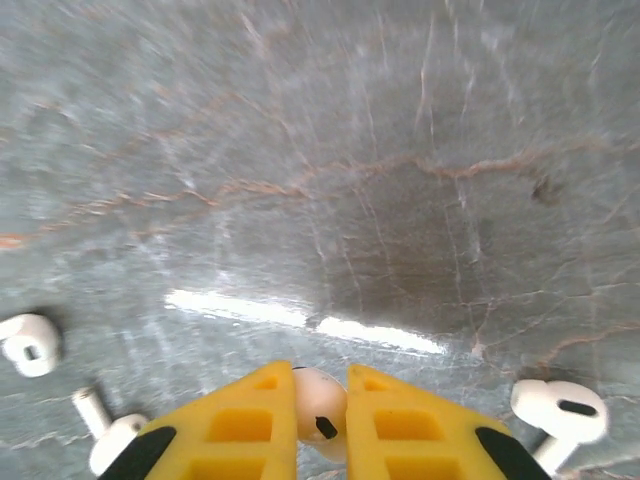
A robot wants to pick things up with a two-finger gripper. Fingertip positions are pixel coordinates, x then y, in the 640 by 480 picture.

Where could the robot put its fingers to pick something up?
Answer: [[536, 451], [564, 343]]

